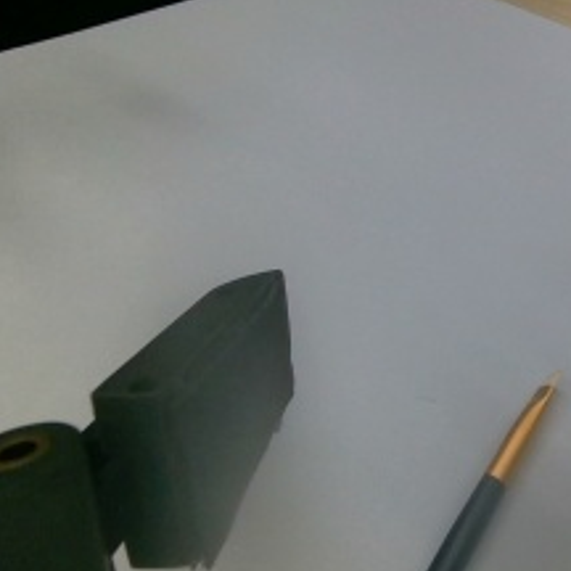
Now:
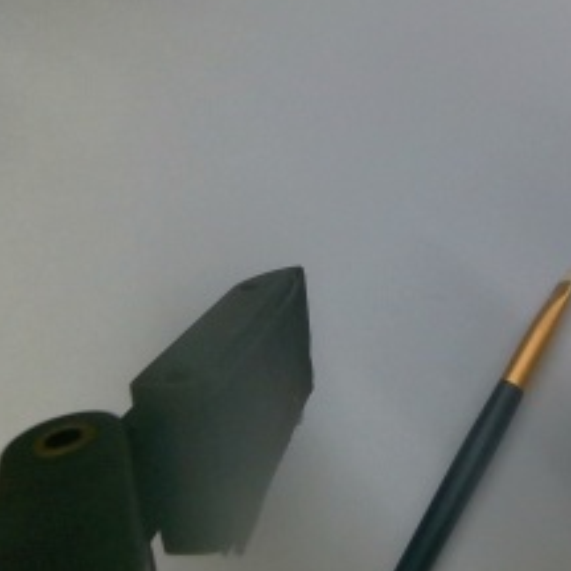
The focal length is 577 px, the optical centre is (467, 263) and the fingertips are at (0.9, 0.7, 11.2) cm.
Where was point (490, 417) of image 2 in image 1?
[475, 508]
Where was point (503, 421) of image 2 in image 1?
[487, 513]
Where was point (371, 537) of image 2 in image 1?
out of view
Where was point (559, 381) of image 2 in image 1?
[539, 480]
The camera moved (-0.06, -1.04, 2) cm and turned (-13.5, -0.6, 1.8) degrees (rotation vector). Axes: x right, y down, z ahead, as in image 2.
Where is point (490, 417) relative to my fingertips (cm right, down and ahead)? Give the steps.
In image 1: (475, 508)
Lens distortion: small
Without the rotation = (475, 508) rotated by (13.5, 0.6, -1.8) degrees = (485, 359)
Disparity in y = 359 - 417 = -58 px
Pixels from centre = 359 - 263 = 96 px
Depth = (focal length * move down - pixels from centre * move ahead) / disparity = (577 * (-1.04) - 96 * 2) / (-58) = (-600.08 - 192) / (-58) = -792.08 / (-58) = 13.7 cm
Right of the camera = (x - centre x) * depth / focal length = (490 - 467) * 13.7 / 577 = 0.5 cm
Down from the camera = (y - centre y) * depth / focal length = (417 - 263) * 13.7 / 577 = 3.7 cm
Offset = (right, down, depth) - fingertips = (0.5, 3.7, 13.7) - (0.9, 0.7, 11.2) = (-0.4, 3.0, 2.5) cm
Between the fingers? no
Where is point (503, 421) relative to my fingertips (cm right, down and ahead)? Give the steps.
In image 1: (487, 513)
Lens distortion: small
Without the rotation = (487, 513) rotated by (13.5, 0.6, -1.8) degrees = (497, 363)
Disparity in y = 363 - 421 = -58 px
Pixels from centre = 363 - 263 = 100 px
Depth = (focal length * move down - pixels from centre * move ahead) / disparity = (577 * (-1.04) - 100 * 2) / (-58) = (-600.08 - 200) / (-58) = -800.08 / (-58) = 13.8 cm
Right of the camera = (x - centre x) * depth / focal length = (503 - 467) * 13.8 / 577 = 0.9 cm
Down from the camera = (y - centre y) * depth / focal length = (421 - 263) * 13.8 / 577 = 3.8 cm
Offset = (right, down, depth) - fingertips = (0.9, 3.8, 13.8) - (0.9, 0.7, 11.2) = (0.0, 3.1, 2.6) cm
Between the fingers? no
